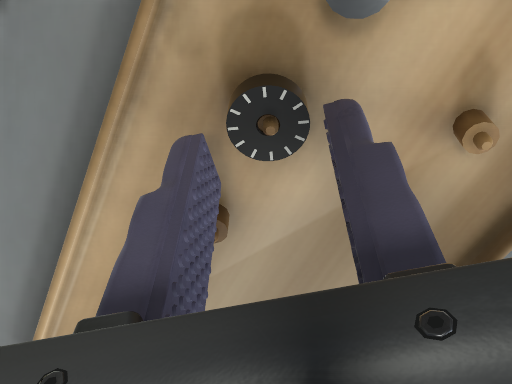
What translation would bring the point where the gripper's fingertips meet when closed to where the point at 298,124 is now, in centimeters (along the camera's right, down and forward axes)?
(0.9, -0.7, 0.5)

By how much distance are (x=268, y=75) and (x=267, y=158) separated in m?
0.027

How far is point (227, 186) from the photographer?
0.185 metres

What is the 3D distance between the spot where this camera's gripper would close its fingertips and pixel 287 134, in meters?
0.010

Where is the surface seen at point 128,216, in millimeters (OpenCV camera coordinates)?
(-51, 10, 194)

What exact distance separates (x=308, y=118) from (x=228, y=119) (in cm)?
2.6

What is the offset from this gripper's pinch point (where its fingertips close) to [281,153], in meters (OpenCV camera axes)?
(0.004, 0.002, 0.011)

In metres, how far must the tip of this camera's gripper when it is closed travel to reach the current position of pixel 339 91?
0.032

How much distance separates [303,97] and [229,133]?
0.087 ft

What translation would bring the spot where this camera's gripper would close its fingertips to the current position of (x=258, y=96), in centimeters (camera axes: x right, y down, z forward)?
(-0.3, -1.5, -0.1)

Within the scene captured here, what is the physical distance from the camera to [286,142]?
0.526 feet

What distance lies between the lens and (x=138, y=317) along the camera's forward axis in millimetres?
87

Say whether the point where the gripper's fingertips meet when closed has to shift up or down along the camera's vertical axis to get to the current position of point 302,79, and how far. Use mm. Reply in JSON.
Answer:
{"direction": "up", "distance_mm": 23}

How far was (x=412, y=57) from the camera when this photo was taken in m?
0.156

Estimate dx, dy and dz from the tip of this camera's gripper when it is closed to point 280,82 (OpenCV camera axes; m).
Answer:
(0.003, -0.020, 0.001)

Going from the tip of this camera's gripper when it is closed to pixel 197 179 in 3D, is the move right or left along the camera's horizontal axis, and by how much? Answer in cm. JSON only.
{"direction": "left", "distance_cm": 2.0}

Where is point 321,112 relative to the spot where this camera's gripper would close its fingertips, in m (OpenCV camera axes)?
(0.018, -0.013, 0.015)

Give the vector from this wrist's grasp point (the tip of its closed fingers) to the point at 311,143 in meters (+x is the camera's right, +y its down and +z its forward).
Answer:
(0.016, -0.003, 0.022)

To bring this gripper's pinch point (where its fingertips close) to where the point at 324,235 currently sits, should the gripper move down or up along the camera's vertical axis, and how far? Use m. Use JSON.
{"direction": "down", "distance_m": 0.032}

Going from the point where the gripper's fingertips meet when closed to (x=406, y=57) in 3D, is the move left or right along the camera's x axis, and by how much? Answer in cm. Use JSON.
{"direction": "right", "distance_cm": 4.4}
